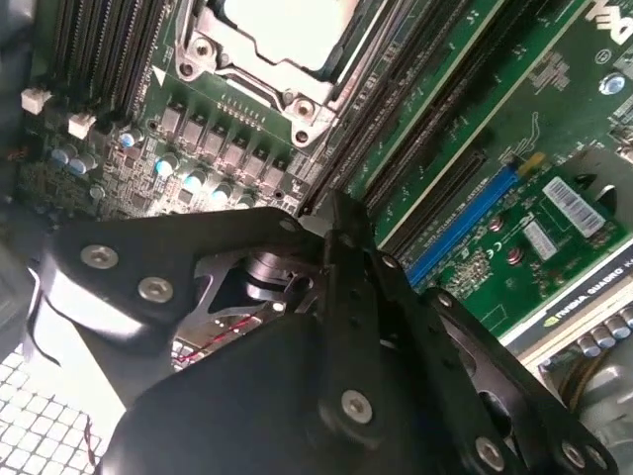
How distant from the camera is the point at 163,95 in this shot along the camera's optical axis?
172 mm

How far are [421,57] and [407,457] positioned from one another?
5.46 inches

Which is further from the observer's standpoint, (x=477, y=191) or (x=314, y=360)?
(x=477, y=191)

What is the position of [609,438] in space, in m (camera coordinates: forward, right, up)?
(0.200, 0.152, -0.105)

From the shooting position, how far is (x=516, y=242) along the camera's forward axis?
0.482ft

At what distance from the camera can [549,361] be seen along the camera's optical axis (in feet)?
0.75

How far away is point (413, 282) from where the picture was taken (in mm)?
200

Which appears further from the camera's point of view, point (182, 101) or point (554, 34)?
point (182, 101)

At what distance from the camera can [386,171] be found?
177mm

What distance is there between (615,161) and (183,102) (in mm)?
167

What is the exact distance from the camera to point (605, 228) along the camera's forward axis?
115 millimetres

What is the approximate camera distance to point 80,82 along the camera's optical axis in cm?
17.0

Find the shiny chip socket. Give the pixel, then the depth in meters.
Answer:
(267, 30), 0.147 meters

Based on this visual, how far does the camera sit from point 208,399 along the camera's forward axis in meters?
0.06

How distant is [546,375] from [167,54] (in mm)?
264

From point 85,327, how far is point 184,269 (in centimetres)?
2.1

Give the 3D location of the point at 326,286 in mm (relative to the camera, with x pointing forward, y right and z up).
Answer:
(96, 3, -13)

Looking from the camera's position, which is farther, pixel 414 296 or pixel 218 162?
pixel 218 162
